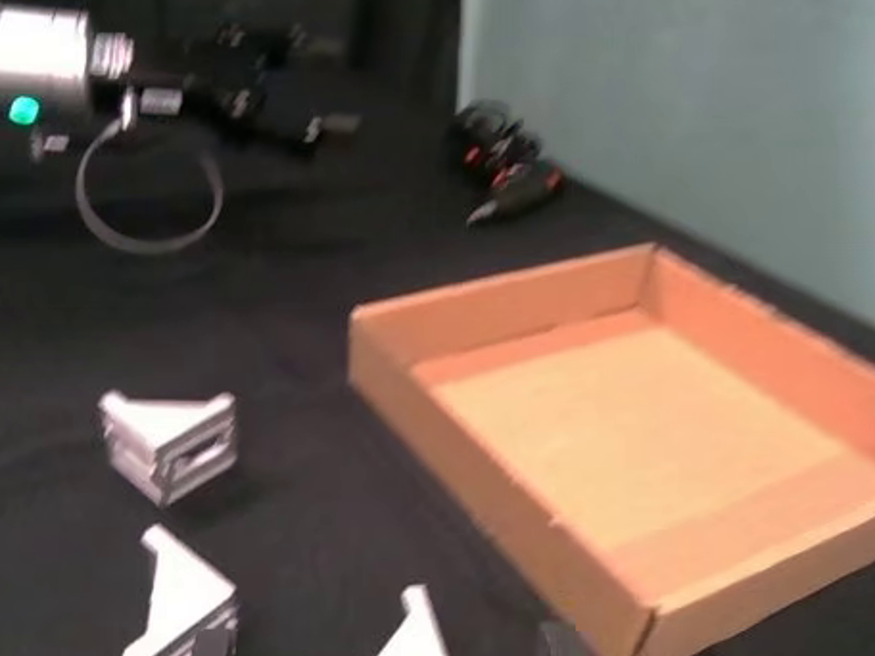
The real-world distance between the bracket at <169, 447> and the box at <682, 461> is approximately 232 mm.
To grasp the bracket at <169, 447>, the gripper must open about 54 mm.
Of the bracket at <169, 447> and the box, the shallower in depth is the bracket.
